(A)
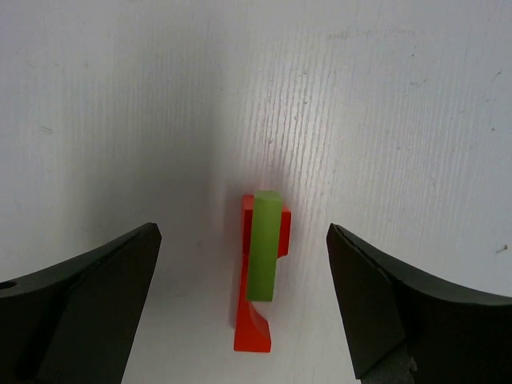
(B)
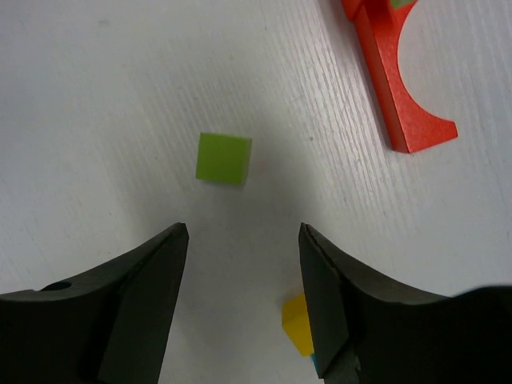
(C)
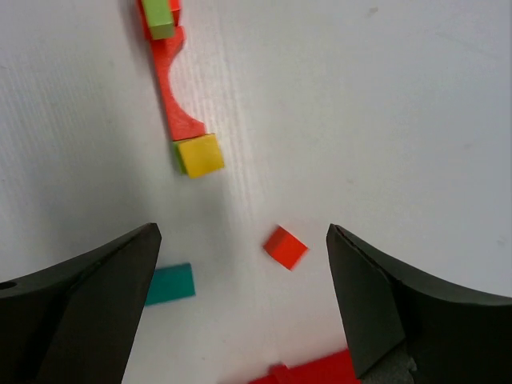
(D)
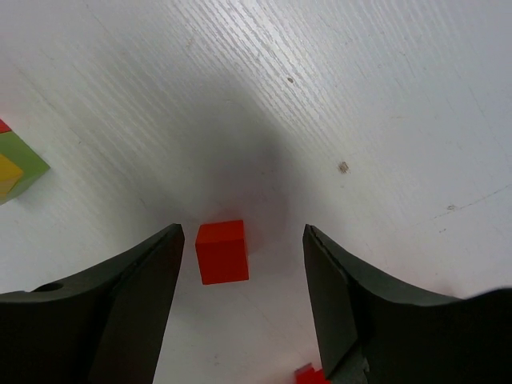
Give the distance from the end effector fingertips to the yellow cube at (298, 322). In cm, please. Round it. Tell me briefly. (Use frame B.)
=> 7 cm, roughly.
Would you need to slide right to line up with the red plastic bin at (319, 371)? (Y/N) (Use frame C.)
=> Y
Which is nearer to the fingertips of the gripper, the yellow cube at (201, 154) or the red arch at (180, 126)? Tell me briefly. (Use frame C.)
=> The answer is the yellow cube.
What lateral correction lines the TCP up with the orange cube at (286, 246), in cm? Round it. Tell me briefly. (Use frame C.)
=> 3 cm right or so.
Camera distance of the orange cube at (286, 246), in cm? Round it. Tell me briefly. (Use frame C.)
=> The orange cube at (286, 246) sits about 26 cm away.
